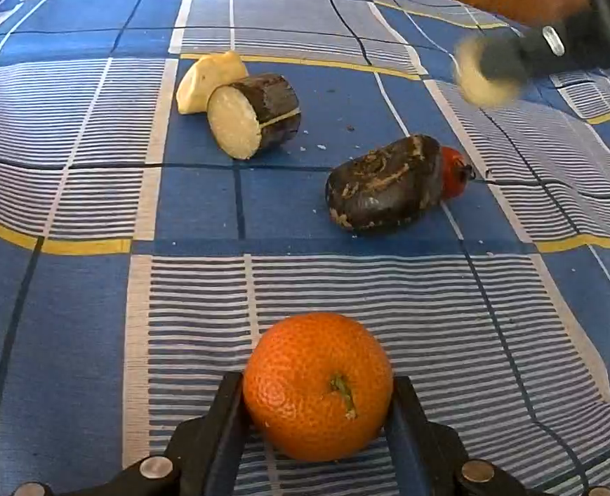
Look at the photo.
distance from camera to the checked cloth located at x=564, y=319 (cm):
16.2
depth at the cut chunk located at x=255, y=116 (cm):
17.0
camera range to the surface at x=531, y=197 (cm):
21.8
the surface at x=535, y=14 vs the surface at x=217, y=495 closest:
surface at x=217, y=495
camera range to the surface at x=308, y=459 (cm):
9.9
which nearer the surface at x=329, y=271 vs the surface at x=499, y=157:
surface at x=329, y=271
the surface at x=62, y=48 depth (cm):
23.5
